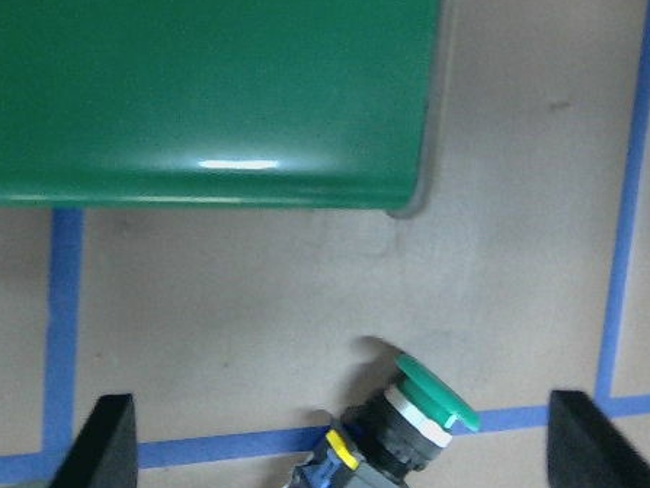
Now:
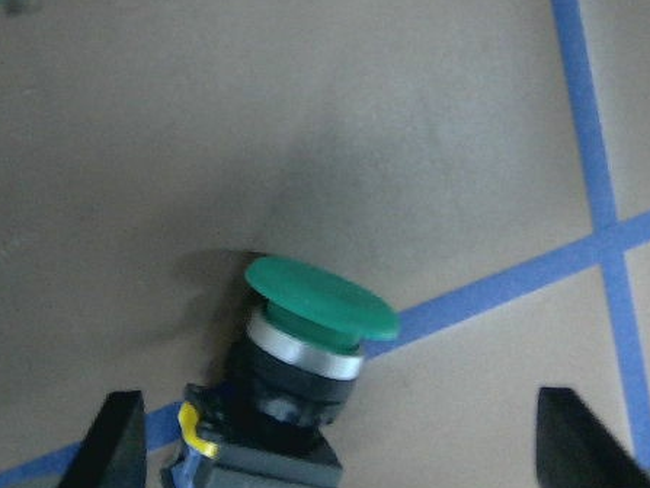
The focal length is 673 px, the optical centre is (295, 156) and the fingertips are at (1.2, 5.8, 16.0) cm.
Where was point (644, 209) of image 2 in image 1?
[632, 394]
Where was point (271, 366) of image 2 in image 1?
[398, 420]
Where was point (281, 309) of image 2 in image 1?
[415, 387]
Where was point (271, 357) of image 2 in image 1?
[399, 415]
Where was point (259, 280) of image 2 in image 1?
[404, 366]
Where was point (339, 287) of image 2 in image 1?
[444, 386]
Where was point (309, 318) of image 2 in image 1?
[433, 402]
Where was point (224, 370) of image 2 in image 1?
[359, 415]
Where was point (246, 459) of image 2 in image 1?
[368, 475]
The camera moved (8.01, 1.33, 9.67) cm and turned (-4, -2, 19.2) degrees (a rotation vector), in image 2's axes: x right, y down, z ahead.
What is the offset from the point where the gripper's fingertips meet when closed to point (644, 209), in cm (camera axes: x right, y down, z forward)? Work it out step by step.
Same point in image 1: (632, 394)
Lens distortion: small
Without the rotation = (632, 394) rotated by (4, 2, -19.2) degrees = (708, 220)
Parallax in x = 708 - 644 = 64 px
Pixels from centre = 708 - 295 = 413 px
Depth = (focal length * move right - pixels from centre * move ahead) / parallax = (673 * 8.01 - 413 * 9.67) / 64 = (5390.73 - 3993.71) / 64 = 1397.02 / 64 = 21.8 cm
Right of the camera = (x - centre x) * depth / focal length = (644 - 295) * 21.8 / 673 = 11.3 cm
Down from the camera = (y - centre y) * depth / focal length = (209 - 156) * 21.8 / 673 = 1.7 cm
Offset = (right, down, depth) - fingertips = (11.3, 1.7, 21.8) - (1.2, 5.8, 16.0) = (10.1, -4.1, 5.8) cm
If I closed now, would that point be between the fingertips? no
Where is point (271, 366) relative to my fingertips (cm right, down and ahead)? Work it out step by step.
Same point in image 1: (398, 420)
Lens distortion: small
Without the rotation = (398, 420) rotated by (4, 2, -19.2) degrees = (492, 319)
Parallax in x = 492 - 271 = 221 px
Pixels from centre = 492 - 295 = 197 px
Depth = (focal length * move right - pixels from centre * move ahead) / parallax = (673 * 8.01 - 197 * 9.67) / 221 = (5390.73 - 1904.99) / 221 = 3485.74 / 221 = 15.8 cm
Right of the camera = (x - centre x) * depth / focal length = (271 - 295) * 15.8 / 673 = -0.6 cm
Down from the camera = (y - centre y) * depth / focal length = (366 - 156) * 15.8 / 673 = 4.9 cm
Offset = (right, down, depth) - fingertips = (-0.6, 4.9, 15.8) - (1.2, 5.8, 16.0) = (-1.8, -0.9, -0.2) cm
If I closed now, would that point be between the fingertips? yes
